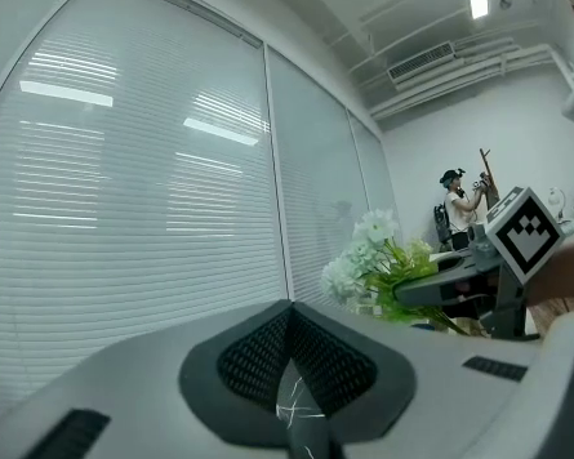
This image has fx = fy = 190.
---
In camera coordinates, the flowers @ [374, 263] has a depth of 0.7 ft.
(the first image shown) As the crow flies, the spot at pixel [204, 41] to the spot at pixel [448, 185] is 8.6 ft.
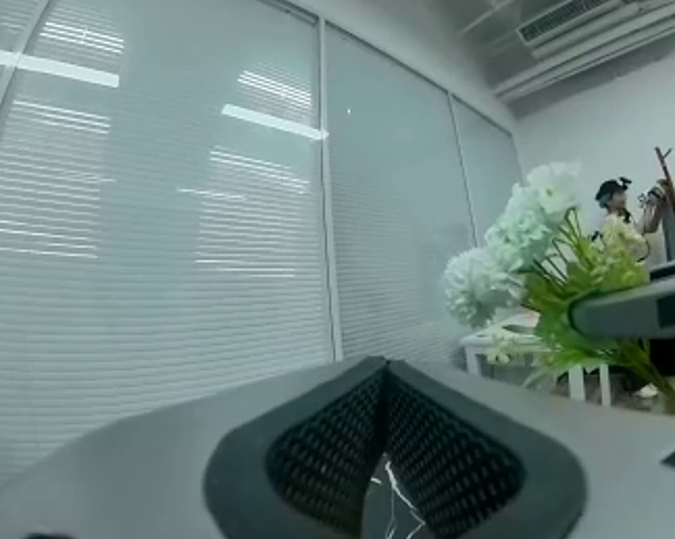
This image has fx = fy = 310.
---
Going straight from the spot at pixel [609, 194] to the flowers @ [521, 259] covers 8.2 ft.
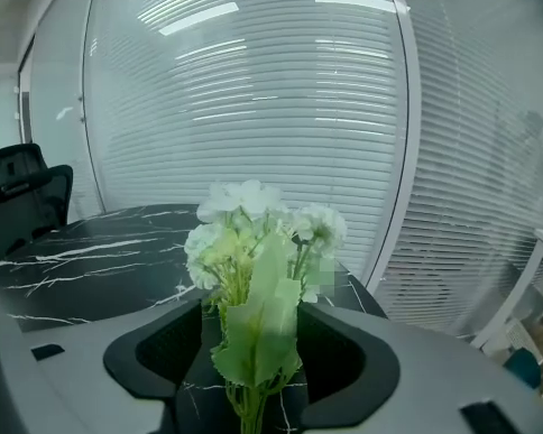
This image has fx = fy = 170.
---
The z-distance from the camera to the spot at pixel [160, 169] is 1.5 ft.
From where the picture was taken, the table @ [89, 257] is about 0.6 ft away.
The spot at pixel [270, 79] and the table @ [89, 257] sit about 1.7 ft from each other.
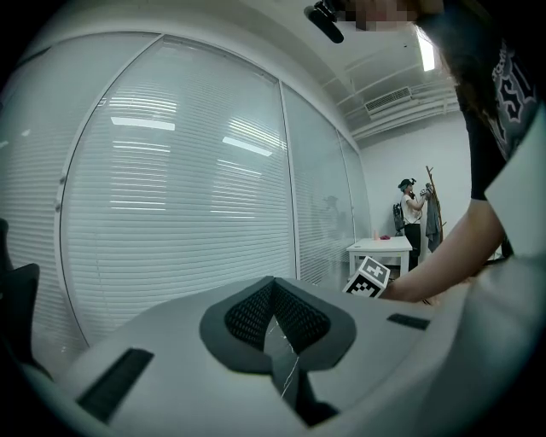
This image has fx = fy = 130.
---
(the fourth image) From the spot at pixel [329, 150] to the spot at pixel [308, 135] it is 1.3 ft.
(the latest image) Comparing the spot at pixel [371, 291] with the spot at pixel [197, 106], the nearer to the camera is the spot at pixel [371, 291].
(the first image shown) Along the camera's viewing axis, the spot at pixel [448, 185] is 6.0 ft out.
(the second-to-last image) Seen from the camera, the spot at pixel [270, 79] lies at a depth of 1.1 ft.
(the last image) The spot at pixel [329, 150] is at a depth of 4.2 ft.
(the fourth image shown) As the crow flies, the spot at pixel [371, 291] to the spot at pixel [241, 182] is 2.0 ft.
